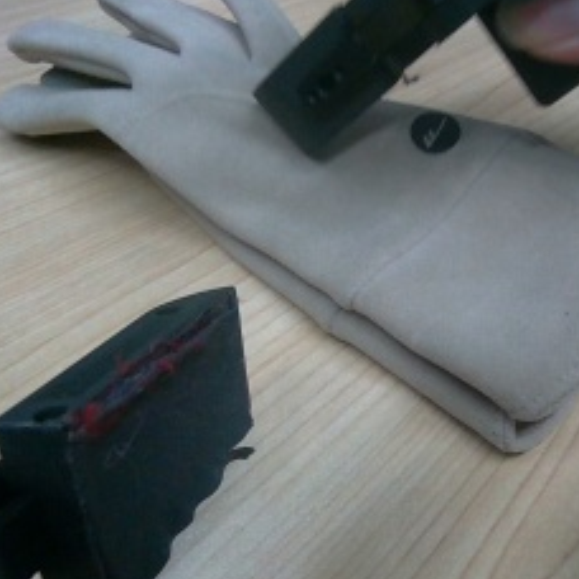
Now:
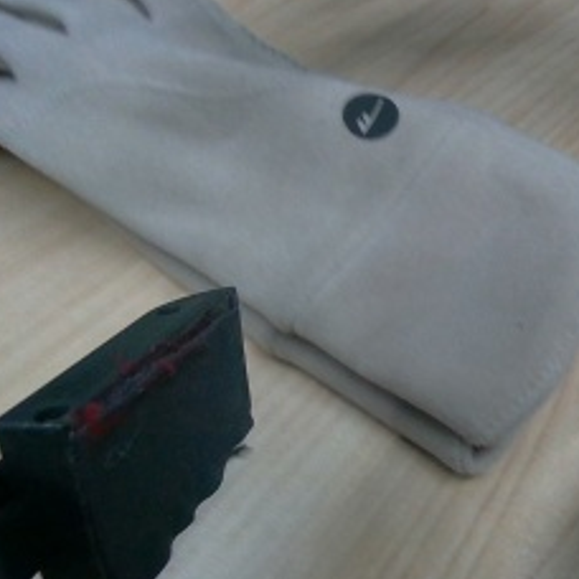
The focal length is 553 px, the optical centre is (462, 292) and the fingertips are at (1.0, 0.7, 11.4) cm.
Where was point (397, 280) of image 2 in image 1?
[451, 269]
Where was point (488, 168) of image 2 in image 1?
[540, 178]
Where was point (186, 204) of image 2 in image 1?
[265, 199]
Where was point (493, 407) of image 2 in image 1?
[538, 384]
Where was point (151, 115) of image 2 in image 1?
[243, 123]
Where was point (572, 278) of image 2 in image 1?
out of view
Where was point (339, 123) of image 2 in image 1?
[407, 138]
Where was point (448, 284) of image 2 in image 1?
[499, 276]
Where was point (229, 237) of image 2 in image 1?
[302, 227]
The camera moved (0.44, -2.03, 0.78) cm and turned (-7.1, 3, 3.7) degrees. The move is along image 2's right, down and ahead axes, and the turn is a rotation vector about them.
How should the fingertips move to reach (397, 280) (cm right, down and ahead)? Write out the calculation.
Match in image 1: (451, 269)
Lens distortion: small
Without the rotation = (451, 269) rotated by (7.1, -3, -3.7) degrees = (418, 201)
Shift in y = 201 − 280 = -79 px
Pixels from centre = 201 − 292 = -91 px
Depth = (focal length × move down − pixels from centre × move ahead) / shift = (553 × (-2.03) − (-91) × 0.78) / (-79) = (-1122.59 − (-70.98)) / (-79) = -1051.61 / (-79) = 13.3 cm
Right of the camera = (x − centre x) × depth / focal length = (397 − 462) × 13.3 / 553 = -1.6 cm
Down from the camera = (y − centre y) × depth / focal length = (280 − 292) × 13.3 / 553 = -0.3 cm
From the fingertips = (right, down, depth) − fingertips = (-1.6, -0.3, 13.3) − (1.0, 0.7, 11.4) = (-2.6, -1.0, 1.9) cm
Between the fingers? no
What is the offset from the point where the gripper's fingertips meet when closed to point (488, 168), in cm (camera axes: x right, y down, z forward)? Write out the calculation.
Match in image 1: (540, 178)
Lens distortion: small
Without the rotation = (540, 178) rotated by (7.1, -3, -3.7) degrees = (503, 101)
Shift in y = 101 − 168 = -67 px
Pixels from centre = 101 − 292 = -191 px
Depth = (focal length × move down − pixels from centre × move ahead) / shift = (553 × (-2.03) − (-191) × 0.78) / (-67) = (-1122.59 − (-148.98)) / (-67) = -973.61 / (-67) = 14.5 cm
Right of the camera = (x − centre x) × depth / focal length = (488 − 462) × 14.5 / 553 = 0.7 cm
Down from the camera = (y − centre y) × depth / focal length = (168 − 292) × 14.5 / 553 = -3.3 cm
From the fingertips = (right, down, depth) − fingertips = (0.7, -3.3, 14.5) − (1.0, 0.7, 11.4) = (-0.3, -4.0, 3.1) cm
Between the fingers? no
